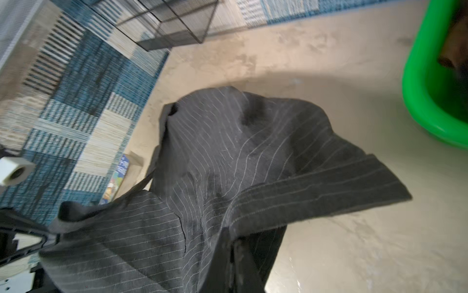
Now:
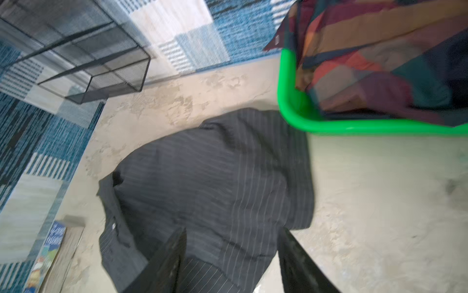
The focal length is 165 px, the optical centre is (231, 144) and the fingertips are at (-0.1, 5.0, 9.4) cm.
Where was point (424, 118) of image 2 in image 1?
out of view
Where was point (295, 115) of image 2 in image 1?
[428, 106]
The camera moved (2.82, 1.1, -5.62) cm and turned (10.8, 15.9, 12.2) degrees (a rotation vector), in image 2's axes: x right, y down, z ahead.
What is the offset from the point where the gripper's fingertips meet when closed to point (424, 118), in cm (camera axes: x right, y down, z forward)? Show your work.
Match in image 1: out of view, so can't triangulate
Depth ≈ 16.9 cm
Right of the camera ≈ 19.8 cm
Down from the camera ≈ -2.5 cm
From the fingertips = (right, down, depth) - fingertips = (19.8, -2.5, 16.9) - (-0.1, 5.0, 9.4) = (19.9, -7.5, 7.5) cm
If I closed now, would that point be between the fingertips? no
